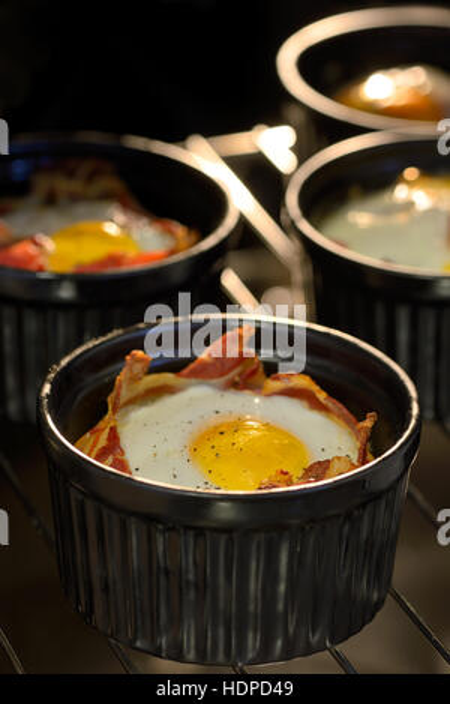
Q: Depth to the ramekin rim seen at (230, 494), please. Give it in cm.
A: 45.7 cm
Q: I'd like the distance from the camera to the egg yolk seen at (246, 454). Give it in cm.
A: 49.6 cm
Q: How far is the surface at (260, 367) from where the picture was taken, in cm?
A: 52.6 cm
